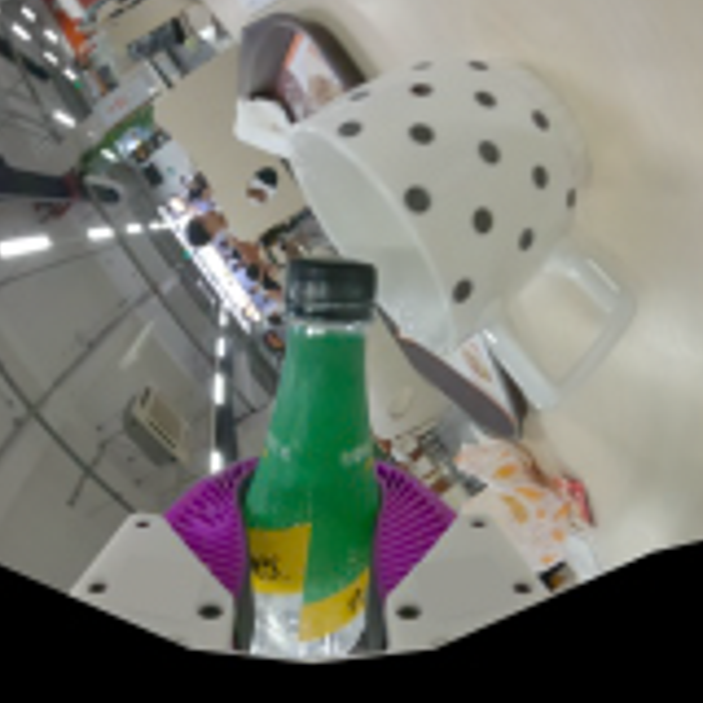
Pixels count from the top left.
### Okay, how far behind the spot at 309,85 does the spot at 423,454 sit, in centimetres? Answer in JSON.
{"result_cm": 693.9}

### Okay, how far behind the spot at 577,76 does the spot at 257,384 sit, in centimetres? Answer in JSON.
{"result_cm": 794.6}

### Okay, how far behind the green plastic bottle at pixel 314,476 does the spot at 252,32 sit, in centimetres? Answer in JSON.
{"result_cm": 9.3}

